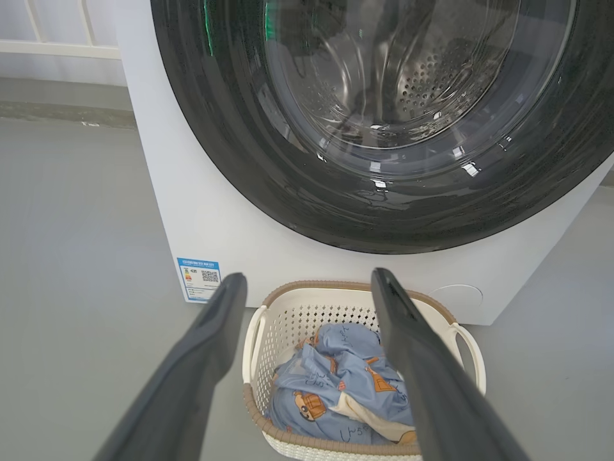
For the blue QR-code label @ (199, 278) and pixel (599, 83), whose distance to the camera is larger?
The blue QR-code label @ (199, 278) is more distant.
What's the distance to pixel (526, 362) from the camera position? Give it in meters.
About 0.538 m.
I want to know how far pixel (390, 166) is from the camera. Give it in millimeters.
Maybe 395 mm.
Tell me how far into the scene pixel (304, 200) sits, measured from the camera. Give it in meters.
Roughly 0.381 m from the viewpoint.
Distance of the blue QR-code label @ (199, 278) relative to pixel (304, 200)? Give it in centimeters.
24.6 cm or so.
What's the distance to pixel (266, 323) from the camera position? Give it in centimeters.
About 43.1 cm.
